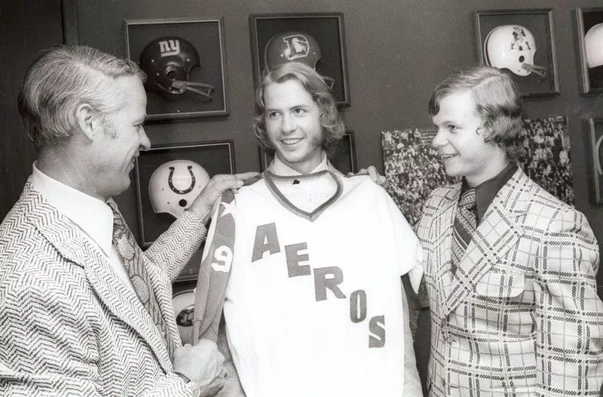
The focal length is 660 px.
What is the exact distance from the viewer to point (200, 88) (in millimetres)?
3289

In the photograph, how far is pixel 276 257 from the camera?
228 cm

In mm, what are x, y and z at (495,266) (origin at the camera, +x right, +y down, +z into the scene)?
(649, 228, 2217)

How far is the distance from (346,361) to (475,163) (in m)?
0.82

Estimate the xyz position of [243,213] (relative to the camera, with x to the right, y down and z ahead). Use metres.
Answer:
(-0.21, 0.06, 2.37)

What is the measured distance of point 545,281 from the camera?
7.06 ft

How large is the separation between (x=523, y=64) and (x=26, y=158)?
2496 mm

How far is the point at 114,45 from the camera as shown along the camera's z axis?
3.22 meters

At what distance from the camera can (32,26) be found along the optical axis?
3.02m

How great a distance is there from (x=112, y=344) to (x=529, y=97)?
269 cm

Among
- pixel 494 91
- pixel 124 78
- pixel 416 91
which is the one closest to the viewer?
pixel 124 78

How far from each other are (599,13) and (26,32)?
9.70ft

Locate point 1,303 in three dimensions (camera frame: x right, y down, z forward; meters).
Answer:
(-0.67, 0.24, 1.49)

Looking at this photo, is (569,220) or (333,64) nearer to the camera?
(569,220)

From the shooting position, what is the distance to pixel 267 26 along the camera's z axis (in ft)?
10.9

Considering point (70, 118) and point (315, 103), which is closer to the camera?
point (70, 118)

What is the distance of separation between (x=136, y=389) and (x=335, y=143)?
4.22ft

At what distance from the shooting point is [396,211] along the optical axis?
2.46 meters

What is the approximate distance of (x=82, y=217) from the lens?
1769 mm

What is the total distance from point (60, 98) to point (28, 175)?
141cm

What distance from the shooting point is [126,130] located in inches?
72.4

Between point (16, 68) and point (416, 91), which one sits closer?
point (16, 68)

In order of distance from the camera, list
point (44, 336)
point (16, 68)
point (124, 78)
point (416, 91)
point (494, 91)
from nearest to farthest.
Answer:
1. point (44, 336)
2. point (124, 78)
3. point (494, 91)
4. point (16, 68)
5. point (416, 91)
